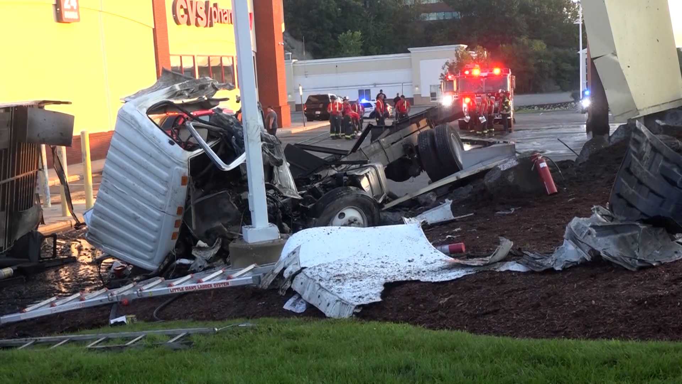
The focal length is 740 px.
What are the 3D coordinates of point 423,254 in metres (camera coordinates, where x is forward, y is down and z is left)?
(6.20, 0.53, -0.70)

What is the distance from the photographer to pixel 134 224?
26.3 feet

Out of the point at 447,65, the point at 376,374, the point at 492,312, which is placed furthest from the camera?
the point at 447,65

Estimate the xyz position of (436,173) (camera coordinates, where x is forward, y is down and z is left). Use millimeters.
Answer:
(11742, -292, -1517)

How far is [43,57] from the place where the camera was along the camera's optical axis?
2217 cm

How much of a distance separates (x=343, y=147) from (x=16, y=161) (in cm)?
1766

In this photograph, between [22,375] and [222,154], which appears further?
[222,154]

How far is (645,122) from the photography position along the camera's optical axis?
400 inches

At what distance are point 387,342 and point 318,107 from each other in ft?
143

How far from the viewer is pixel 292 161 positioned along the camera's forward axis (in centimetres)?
1085

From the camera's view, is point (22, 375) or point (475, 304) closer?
point (22, 375)

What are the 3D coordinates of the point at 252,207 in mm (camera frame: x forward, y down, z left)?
(7680, 161, 929)

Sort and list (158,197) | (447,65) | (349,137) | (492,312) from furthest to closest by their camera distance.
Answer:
(447,65) > (349,137) > (158,197) > (492,312)

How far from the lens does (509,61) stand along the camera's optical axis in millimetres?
74125

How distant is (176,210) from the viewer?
7.81 m

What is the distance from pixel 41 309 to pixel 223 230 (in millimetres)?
2163

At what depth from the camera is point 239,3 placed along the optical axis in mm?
7641

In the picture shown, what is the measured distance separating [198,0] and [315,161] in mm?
23755

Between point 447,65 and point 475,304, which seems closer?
point 475,304

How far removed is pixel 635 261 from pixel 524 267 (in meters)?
0.78

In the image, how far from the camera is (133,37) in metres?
27.3

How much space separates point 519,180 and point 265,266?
431cm

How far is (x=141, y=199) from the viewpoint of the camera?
311 inches
